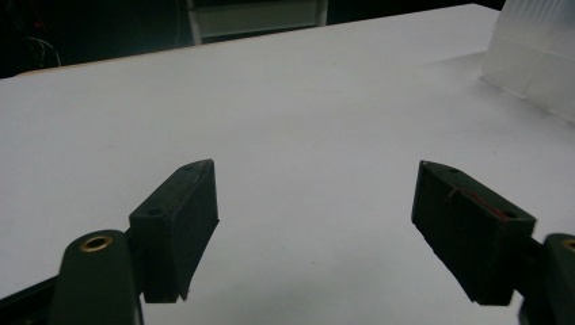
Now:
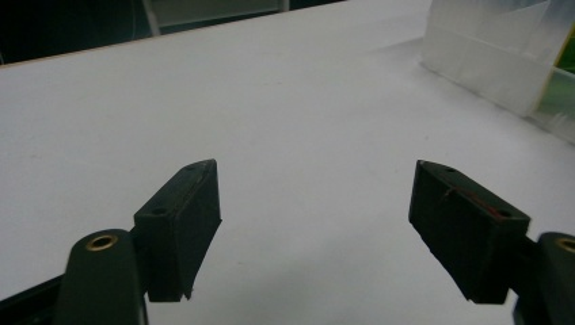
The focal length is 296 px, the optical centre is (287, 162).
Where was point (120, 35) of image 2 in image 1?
[164, 44]
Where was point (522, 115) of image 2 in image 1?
out of view
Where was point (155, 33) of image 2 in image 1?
[197, 42]
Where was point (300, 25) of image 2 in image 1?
[352, 36]
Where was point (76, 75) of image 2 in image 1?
[143, 73]
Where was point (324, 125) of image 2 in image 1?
[386, 132]
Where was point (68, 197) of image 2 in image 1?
[142, 184]
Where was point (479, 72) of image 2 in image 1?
[550, 88]
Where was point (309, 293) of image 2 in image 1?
[386, 297]
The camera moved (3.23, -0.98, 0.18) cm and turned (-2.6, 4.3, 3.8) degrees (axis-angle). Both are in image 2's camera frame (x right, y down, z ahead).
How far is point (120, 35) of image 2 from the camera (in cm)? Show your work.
Same point in image 1: (164, 44)
Lens distortion: small
Without the rotation = (164, 44) rotated by (2.6, -4.3, -3.8) degrees = (126, 33)
Parallax in x = 126 − 120 = 6 px, too small to triangulate
Depth ≈ 138.9 cm
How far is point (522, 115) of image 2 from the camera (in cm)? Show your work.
Same point in image 1: out of view, so can't triangulate
Depth ≈ 27.3 cm
